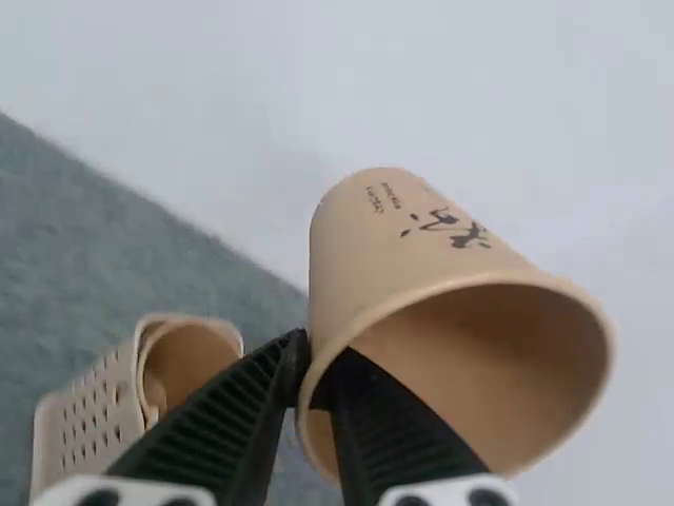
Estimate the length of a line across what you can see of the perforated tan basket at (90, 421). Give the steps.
True span ≈ 16.8 cm
Opposite edges: (32, 466), (216, 319)
Span in pixels = √((216 - 32)² + (466 - 319)²) = 236 px
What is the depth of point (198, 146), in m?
0.524
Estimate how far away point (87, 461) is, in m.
0.279
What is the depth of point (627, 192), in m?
0.552
